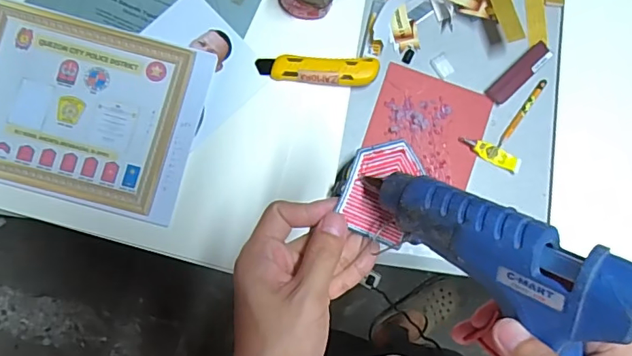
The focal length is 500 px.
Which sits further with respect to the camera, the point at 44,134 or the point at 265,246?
the point at 44,134

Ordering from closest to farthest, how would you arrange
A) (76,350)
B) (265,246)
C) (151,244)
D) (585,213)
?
(265,246)
(151,244)
(585,213)
(76,350)

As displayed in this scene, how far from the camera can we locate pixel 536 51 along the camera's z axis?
621 millimetres

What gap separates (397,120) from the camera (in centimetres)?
61.5

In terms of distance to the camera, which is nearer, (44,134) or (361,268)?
(361,268)

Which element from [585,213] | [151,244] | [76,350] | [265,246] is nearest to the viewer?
[265,246]

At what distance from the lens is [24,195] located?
0.581 metres

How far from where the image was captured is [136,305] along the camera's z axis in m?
1.267

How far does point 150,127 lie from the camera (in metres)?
0.597

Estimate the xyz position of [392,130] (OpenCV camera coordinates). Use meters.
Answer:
(0.095, -0.059, 0.614)

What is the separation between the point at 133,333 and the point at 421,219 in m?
1.170

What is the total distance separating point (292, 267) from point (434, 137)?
0.353 metres

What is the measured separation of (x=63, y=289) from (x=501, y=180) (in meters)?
1.115

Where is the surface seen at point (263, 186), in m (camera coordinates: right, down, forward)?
(-0.062, 0.011, 0.597)

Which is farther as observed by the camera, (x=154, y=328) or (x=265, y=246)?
(x=154, y=328)

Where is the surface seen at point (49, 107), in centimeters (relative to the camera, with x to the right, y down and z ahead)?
(-31.2, -8.3, 59.1)

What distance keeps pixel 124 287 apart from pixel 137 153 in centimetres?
78.4

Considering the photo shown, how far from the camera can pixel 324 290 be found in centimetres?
29.4

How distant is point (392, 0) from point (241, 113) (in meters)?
0.238

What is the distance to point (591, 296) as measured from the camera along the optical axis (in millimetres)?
221

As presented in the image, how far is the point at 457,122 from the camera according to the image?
0.619 meters

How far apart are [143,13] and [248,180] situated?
0.795ft

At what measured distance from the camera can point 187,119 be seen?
1.968 ft
